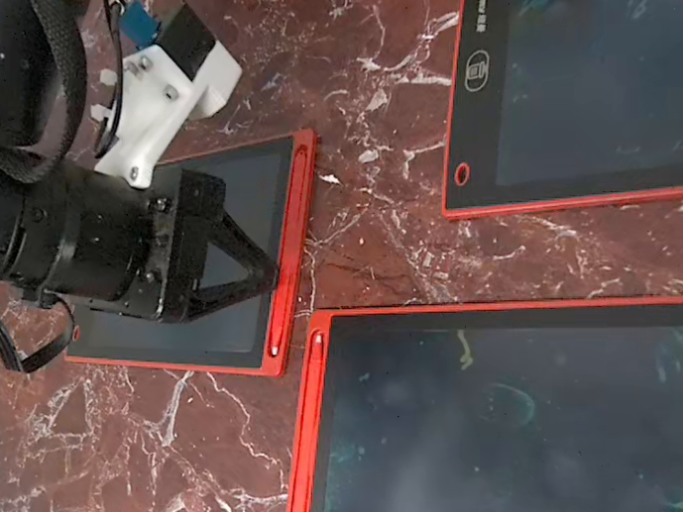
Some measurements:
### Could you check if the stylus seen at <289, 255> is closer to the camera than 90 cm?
yes

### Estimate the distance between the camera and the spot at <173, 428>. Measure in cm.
42.0 cm

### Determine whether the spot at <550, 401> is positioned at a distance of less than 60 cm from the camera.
yes

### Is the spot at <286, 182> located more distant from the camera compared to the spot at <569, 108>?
yes

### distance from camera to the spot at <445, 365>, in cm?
32.2 cm

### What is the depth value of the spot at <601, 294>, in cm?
29.4 cm

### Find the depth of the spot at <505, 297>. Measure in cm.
31.9 cm

